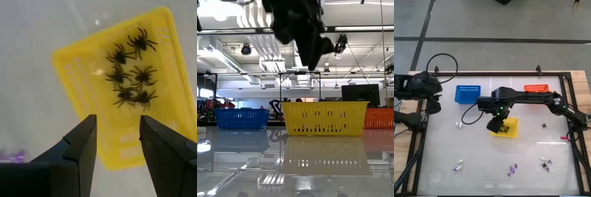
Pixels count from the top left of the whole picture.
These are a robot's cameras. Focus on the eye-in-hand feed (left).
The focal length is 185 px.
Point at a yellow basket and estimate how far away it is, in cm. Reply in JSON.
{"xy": [89, 67], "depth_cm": 22.3}
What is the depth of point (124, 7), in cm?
19.9
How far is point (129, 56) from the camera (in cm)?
21.3
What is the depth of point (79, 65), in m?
0.212
